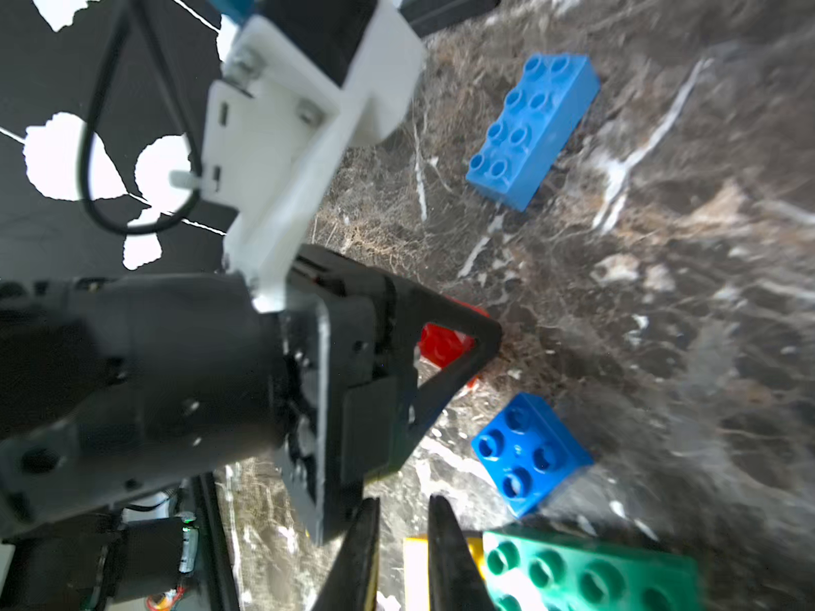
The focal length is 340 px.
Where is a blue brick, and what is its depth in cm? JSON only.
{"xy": [545, 107], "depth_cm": 15.8}
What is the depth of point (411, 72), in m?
0.107
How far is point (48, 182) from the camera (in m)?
0.429
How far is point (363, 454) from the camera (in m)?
0.090
